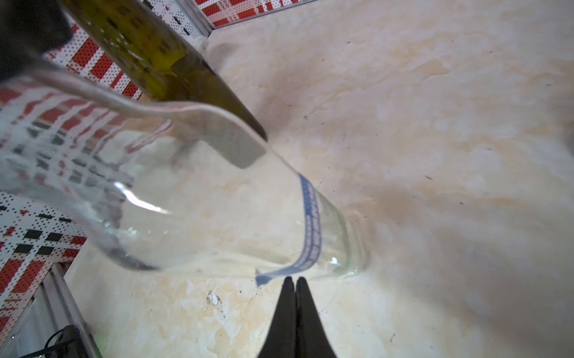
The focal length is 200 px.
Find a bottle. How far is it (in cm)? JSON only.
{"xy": [170, 71], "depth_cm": 19.8}
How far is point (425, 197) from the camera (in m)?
0.206
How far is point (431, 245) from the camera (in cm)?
18.9
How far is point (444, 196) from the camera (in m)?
0.199
